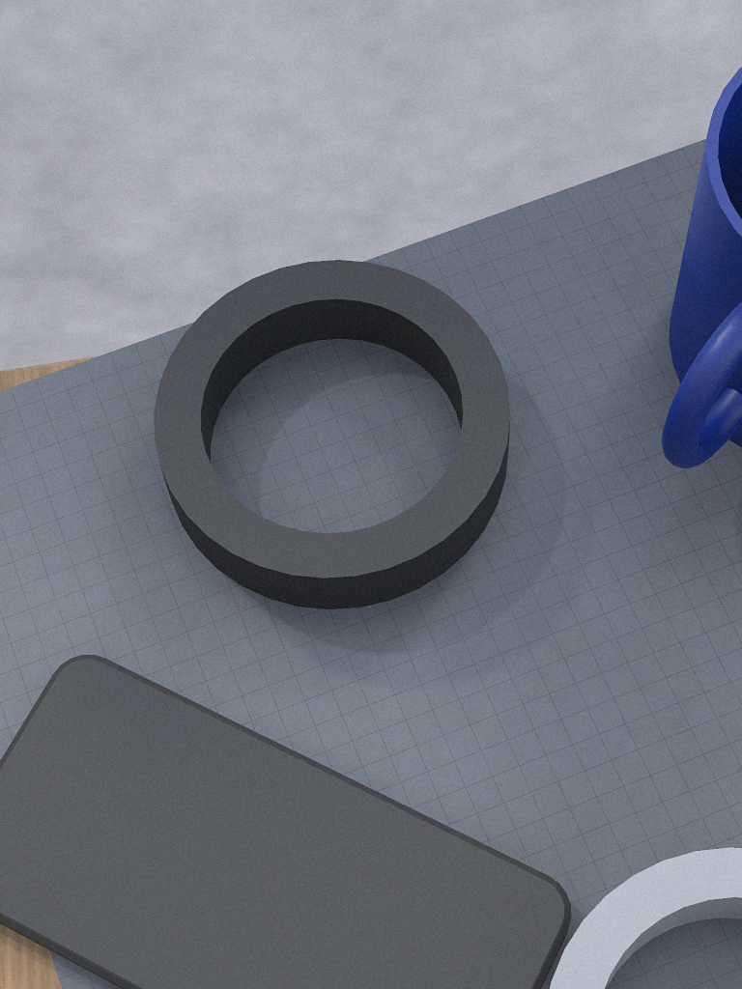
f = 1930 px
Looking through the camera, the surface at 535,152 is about 42.4 in away.
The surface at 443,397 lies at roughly 23.1 in from the camera.
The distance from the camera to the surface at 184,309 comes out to 46.2 in.
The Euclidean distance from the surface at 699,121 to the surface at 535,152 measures 3.6 in.
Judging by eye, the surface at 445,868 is 20.4 in from the camera.
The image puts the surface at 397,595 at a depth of 22.0 in.
